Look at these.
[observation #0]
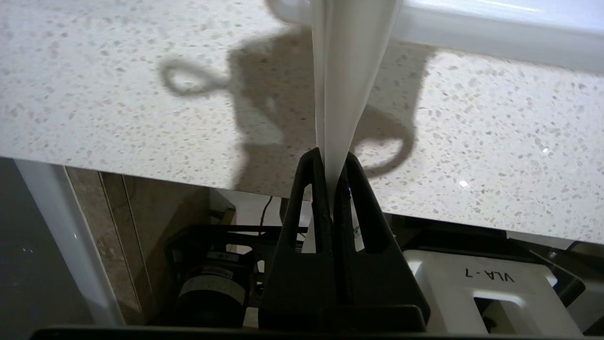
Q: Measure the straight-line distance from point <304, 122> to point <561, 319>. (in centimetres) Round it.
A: ~38 cm
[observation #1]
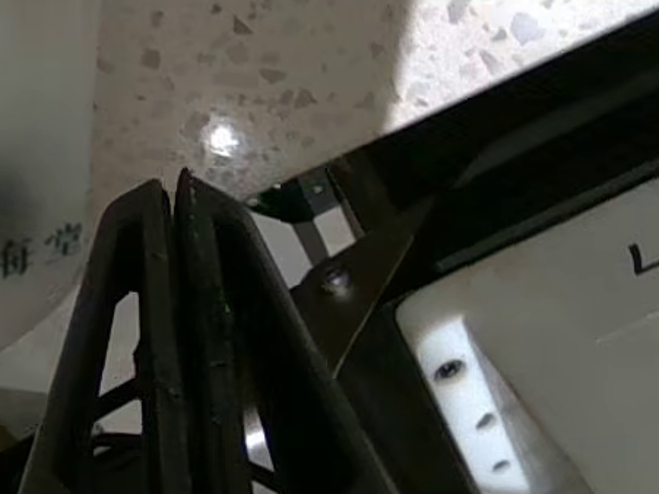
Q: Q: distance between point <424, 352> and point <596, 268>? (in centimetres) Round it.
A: ~6 cm
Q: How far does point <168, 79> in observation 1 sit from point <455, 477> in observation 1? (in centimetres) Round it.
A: ~27 cm
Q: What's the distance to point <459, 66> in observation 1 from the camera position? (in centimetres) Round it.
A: ~19 cm
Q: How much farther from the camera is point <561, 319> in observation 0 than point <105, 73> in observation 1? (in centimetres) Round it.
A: 18 cm
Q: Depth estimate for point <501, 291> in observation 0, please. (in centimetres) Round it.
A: ~37 cm
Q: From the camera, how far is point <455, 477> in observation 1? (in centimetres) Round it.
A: ~40 cm
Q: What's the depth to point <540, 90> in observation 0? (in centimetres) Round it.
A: ~21 cm
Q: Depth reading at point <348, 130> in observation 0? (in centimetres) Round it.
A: ~11 cm
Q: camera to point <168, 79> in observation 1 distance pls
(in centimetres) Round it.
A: ~17 cm
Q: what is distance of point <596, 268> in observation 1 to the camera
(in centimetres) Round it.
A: ~33 cm
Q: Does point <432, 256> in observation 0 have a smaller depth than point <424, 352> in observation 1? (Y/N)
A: N
